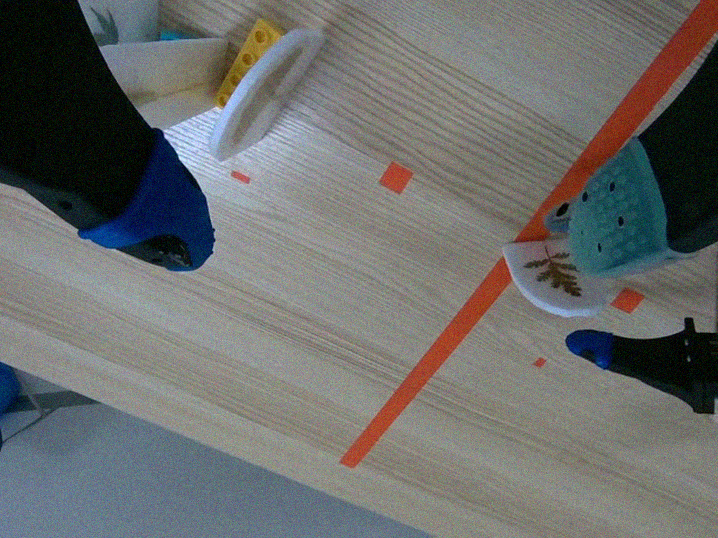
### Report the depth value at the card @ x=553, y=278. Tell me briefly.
The scene depth at the card @ x=553, y=278 is 29.3cm.

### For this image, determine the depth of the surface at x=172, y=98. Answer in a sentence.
The distance from the camera to the surface at x=172, y=98 is 24.9cm.

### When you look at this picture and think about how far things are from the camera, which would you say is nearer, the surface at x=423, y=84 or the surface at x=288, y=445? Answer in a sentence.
Comparing how far the surface at x=423, y=84 and the surface at x=288, y=445 are from the camera, the nearer is the surface at x=423, y=84.

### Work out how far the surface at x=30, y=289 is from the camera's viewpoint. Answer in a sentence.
The range from the camera to the surface at x=30, y=289 is 43.0cm.

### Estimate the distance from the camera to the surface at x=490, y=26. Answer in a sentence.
From the look of it, the surface at x=490, y=26 is 27.3cm from the camera.

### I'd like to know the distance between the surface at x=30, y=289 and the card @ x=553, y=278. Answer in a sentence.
The direct distance between the surface at x=30, y=289 and the card @ x=553, y=278 works out to 47.5cm.

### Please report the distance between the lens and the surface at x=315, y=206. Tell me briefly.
The depth of the surface at x=315, y=206 is 34.9cm.

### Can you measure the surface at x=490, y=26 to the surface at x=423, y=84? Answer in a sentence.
The vector from the surface at x=490, y=26 to the surface at x=423, y=84 has a length of 5.3cm.

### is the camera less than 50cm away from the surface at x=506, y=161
Yes

